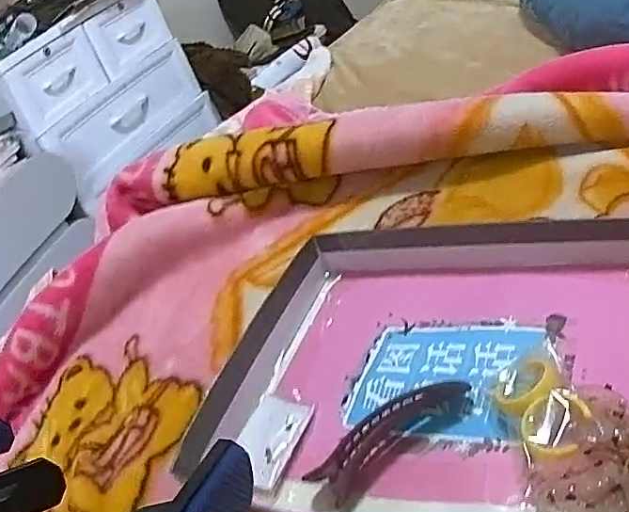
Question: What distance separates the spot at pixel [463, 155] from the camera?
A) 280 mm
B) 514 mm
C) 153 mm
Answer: B) 514 mm

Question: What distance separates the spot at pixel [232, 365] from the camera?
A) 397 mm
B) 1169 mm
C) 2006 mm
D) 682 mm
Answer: A) 397 mm

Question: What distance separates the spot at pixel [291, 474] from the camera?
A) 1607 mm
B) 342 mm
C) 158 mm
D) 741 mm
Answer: B) 342 mm

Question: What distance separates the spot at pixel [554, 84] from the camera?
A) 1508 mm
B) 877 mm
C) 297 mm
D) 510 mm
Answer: D) 510 mm

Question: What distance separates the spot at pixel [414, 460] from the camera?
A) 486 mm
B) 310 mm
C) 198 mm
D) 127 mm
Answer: B) 310 mm

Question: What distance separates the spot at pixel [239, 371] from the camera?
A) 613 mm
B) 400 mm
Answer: B) 400 mm

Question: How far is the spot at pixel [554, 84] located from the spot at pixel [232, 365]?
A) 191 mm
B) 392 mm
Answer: B) 392 mm

